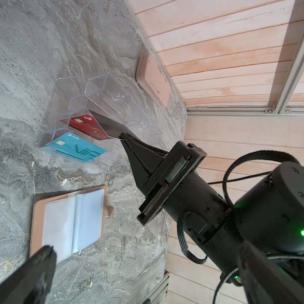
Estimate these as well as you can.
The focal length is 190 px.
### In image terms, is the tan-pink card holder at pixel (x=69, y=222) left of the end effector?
yep

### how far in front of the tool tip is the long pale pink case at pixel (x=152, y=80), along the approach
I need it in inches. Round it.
About 17 in.

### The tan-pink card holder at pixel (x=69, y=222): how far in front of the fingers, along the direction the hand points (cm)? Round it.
Looks like 16 cm.

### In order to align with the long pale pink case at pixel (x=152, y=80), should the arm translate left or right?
The long pale pink case at pixel (x=152, y=80)? right.

